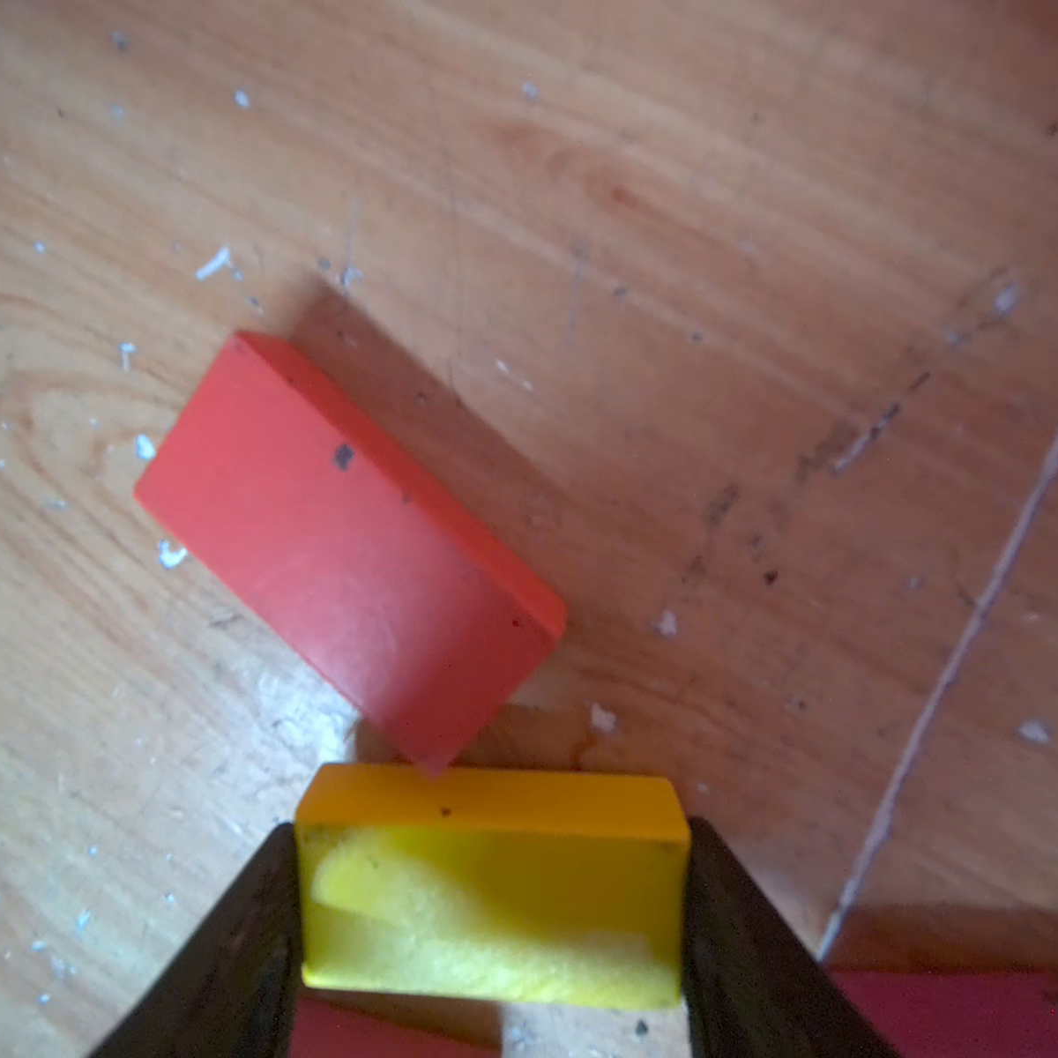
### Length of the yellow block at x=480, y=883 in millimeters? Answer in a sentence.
I make the yellow block at x=480, y=883 about 54 millimetres.

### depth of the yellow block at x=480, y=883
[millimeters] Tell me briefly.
Close to 83 millimetres.

